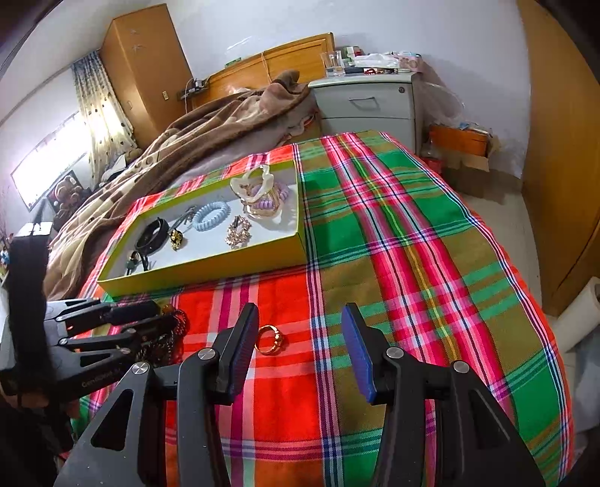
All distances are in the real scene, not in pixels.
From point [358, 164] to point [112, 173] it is 2.49m.
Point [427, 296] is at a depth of 0.14m.
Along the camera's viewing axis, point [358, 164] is 0.29m out.
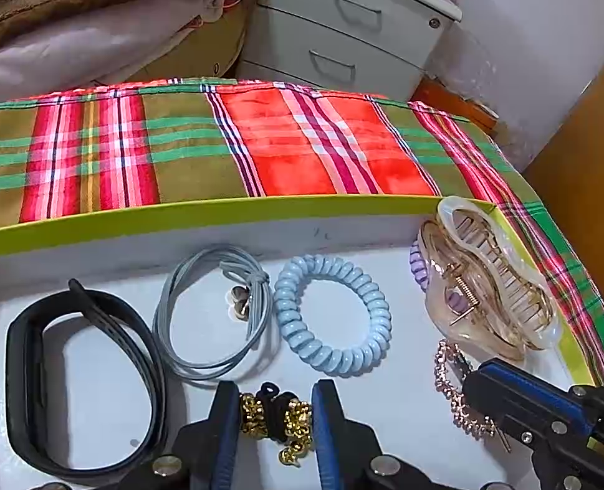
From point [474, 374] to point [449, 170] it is 0.18m.
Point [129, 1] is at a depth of 0.37m.
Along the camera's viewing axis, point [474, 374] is 0.14m out.
